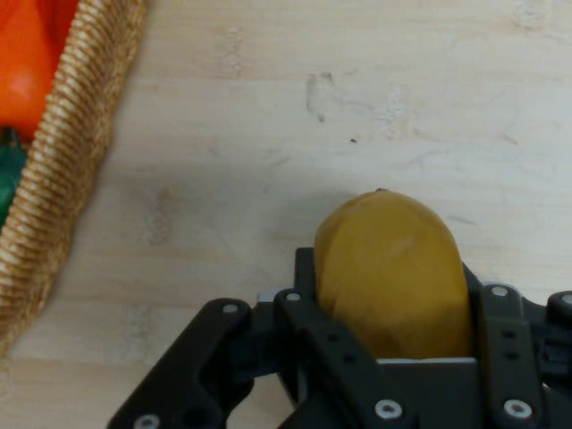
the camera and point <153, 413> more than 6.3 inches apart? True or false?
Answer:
false
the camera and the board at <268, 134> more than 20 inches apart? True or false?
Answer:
false
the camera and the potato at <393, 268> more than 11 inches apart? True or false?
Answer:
false
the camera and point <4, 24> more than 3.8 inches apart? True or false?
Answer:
true
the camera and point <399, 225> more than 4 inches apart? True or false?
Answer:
true
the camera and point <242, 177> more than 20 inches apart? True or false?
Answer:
false
